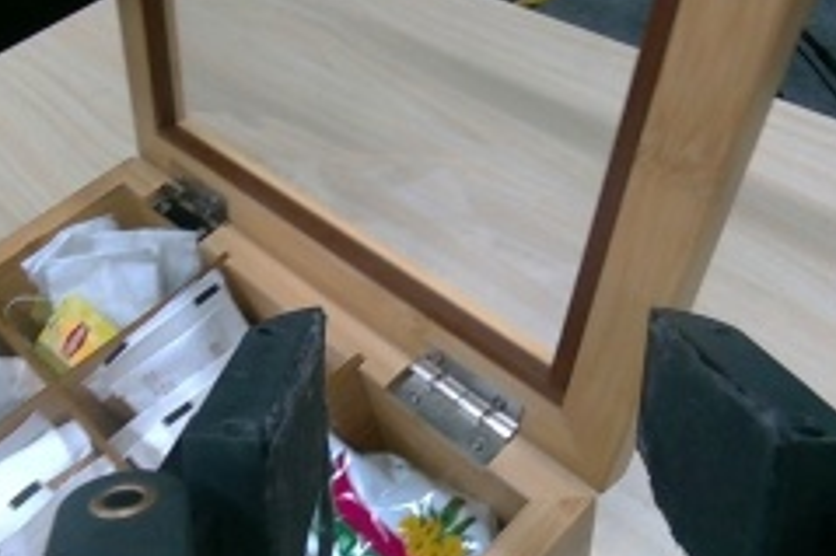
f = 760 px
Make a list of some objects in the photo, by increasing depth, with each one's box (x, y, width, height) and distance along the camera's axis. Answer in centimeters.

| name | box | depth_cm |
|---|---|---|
| white tea bag | [112, 353, 119, 119] | 23.5 |
| white tea bag | [84, 269, 164, 130] | 25.9 |

